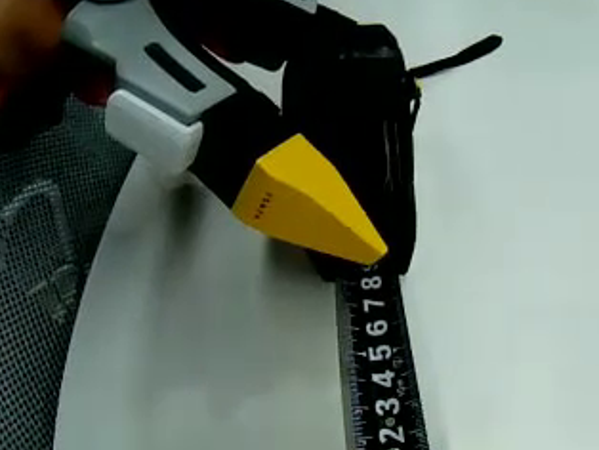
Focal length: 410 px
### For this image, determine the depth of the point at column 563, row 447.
100 millimeters

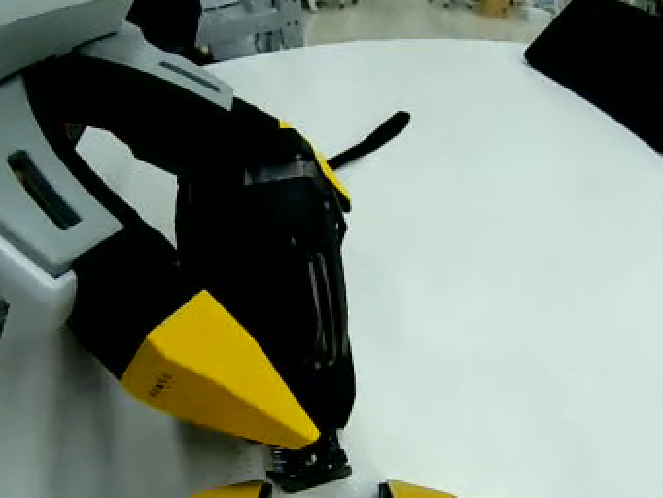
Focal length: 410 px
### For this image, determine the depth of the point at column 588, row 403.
137 millimeters

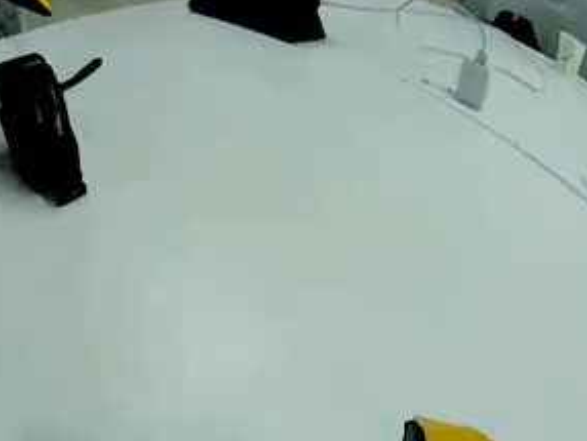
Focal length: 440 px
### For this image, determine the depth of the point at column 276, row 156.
323 millimeters

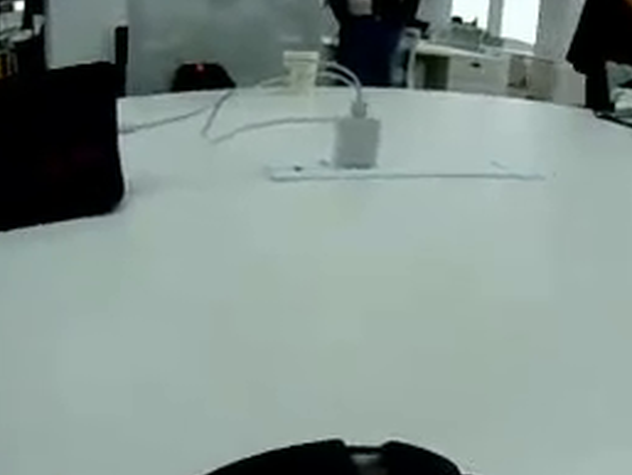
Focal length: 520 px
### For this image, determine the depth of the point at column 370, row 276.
333 millimeters

